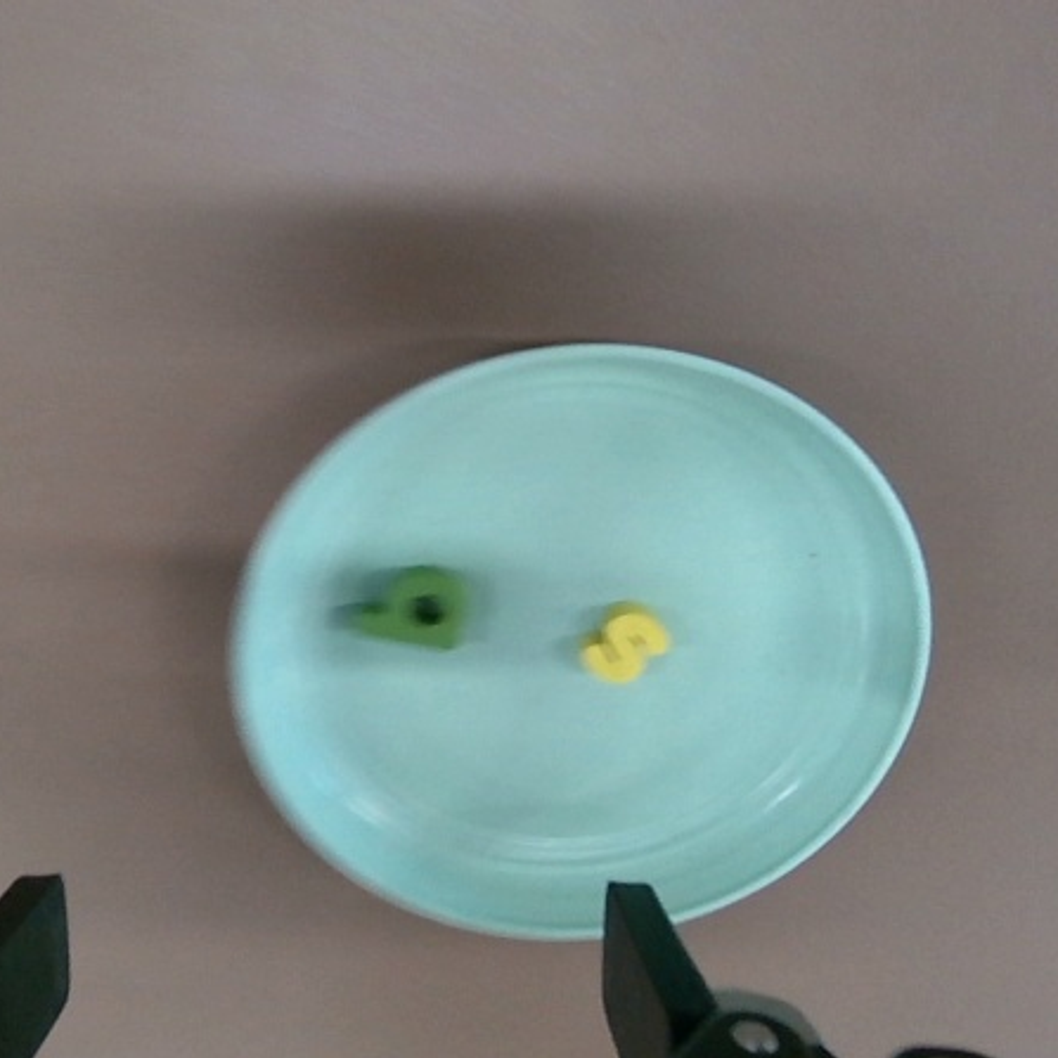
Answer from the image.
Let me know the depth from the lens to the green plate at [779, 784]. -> 0.292 m
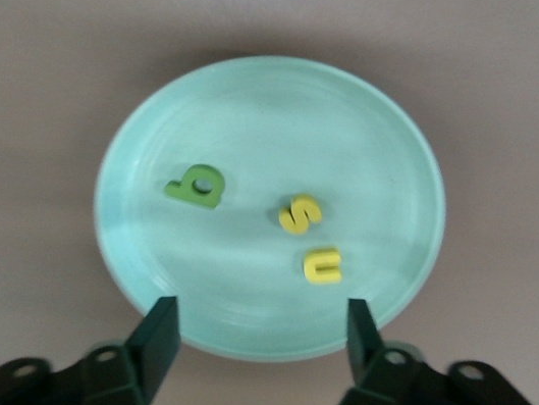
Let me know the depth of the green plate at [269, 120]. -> 0.225 m
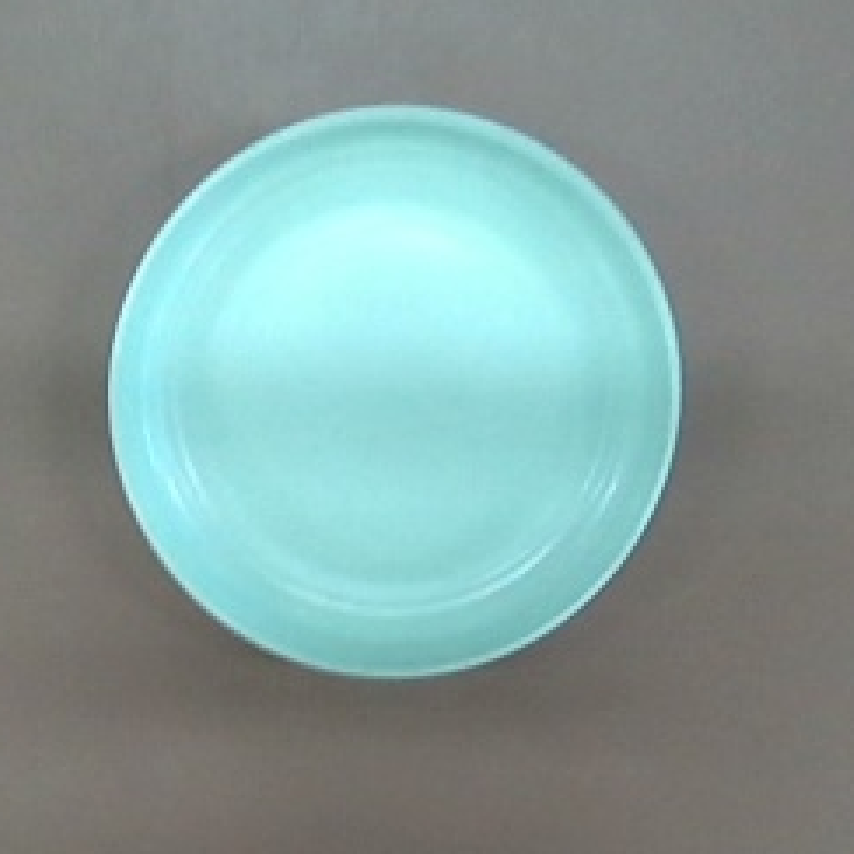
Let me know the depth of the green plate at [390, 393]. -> 0.492 m
